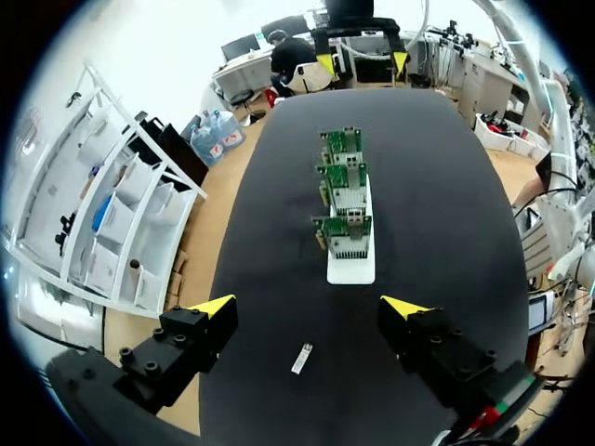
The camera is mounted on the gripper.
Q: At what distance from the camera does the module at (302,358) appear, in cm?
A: Roughly 26.4 cm.
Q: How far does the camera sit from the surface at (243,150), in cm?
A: Roughly 188.0 cm.
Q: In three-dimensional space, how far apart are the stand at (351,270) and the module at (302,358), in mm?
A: Roughly 169 mm.
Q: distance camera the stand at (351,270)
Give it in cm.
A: Roughly 31.6 cm.
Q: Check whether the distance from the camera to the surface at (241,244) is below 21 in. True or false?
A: True.
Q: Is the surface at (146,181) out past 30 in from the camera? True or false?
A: True.
